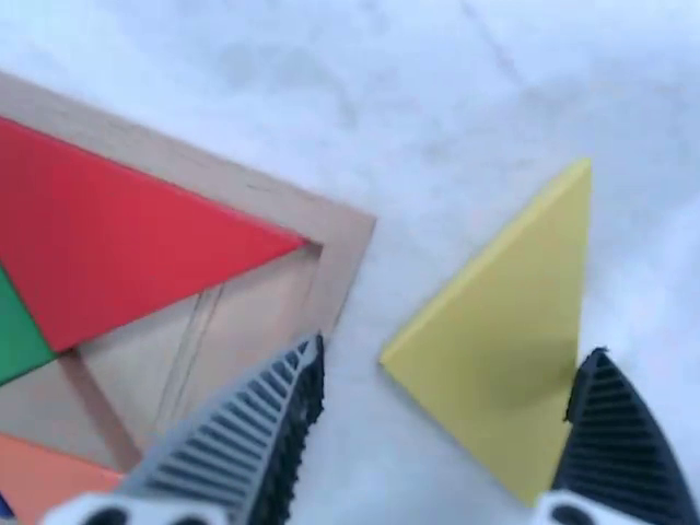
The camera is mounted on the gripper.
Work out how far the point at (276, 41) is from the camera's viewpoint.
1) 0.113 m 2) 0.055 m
1
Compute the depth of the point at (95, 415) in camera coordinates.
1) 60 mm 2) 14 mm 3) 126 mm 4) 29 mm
3
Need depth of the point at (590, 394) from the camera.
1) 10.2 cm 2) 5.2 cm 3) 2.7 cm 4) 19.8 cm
1
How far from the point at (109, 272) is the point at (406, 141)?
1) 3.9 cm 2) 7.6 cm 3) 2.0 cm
2
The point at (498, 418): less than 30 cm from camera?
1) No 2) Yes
2
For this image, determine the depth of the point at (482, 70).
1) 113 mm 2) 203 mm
1
